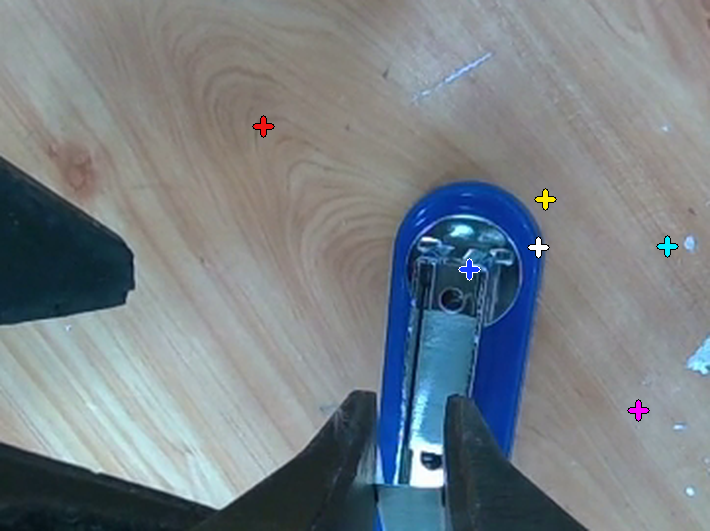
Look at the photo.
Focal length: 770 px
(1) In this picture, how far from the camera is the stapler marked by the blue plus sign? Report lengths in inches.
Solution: about 6.9 in
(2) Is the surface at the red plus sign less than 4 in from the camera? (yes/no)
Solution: no
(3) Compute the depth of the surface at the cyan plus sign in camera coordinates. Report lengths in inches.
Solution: about 7.1 in
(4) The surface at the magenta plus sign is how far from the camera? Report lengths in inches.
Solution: about 7.4 in
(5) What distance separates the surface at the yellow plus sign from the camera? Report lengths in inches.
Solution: about 7.3 in
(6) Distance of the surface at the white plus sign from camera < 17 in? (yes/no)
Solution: yes
